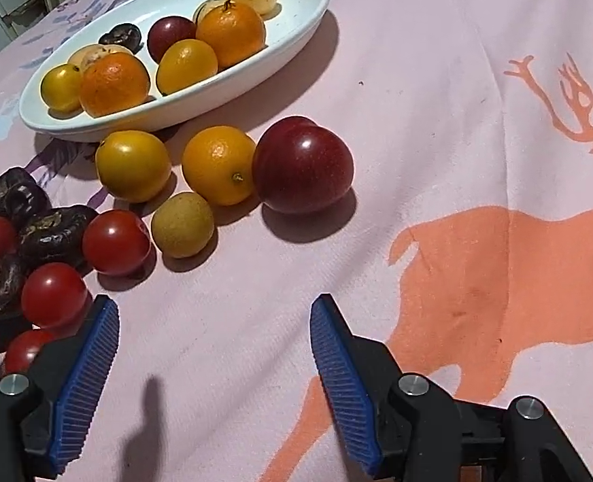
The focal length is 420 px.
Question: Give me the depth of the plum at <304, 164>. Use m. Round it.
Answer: About 0.15 m.

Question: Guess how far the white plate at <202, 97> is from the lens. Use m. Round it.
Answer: About 0.20 m.

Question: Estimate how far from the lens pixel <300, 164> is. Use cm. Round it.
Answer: About 15 cm.

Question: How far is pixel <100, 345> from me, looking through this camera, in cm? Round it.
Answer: About 10 cm.

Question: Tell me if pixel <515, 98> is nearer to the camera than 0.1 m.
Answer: No.

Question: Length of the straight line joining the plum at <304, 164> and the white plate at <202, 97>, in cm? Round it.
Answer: About 9 cm.

